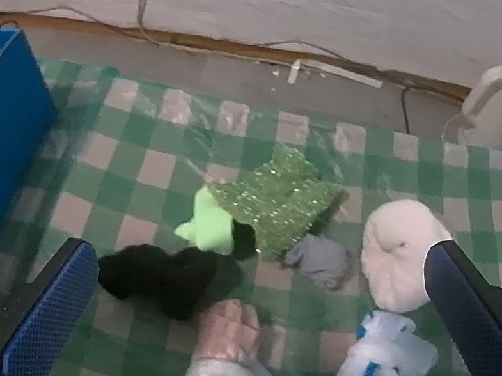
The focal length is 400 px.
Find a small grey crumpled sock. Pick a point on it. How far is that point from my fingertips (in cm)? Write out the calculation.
Where the fingertips would meet: pixel (264, 242), depth ≈ 12.9 cm
Small grey crumpled sock: pixel (320, 260), depth ≈ 29.3 cm
Ahead = object depth - fingertip depth = 29.3 - 12.9 = 16.4 cm
Right of the fingertips ≈ 4.5 cm
Down from the fingertips ≈ 6.2 cm
Total distance = sqrt(ahead^2 + right^2 + down^2) = sqrt(16.4^2 + 4.5^2 + 6.2^2) = 18.1 cm
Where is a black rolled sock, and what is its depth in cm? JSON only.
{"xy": [169, 279], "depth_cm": 26.7}
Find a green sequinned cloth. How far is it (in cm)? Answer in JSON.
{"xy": [284, 199], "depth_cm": 32.5}
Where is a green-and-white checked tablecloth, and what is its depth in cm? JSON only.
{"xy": [125, 180], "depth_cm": 34.0}
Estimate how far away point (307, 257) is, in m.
0.298
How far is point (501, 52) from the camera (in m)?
0.817
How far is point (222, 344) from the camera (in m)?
0.239
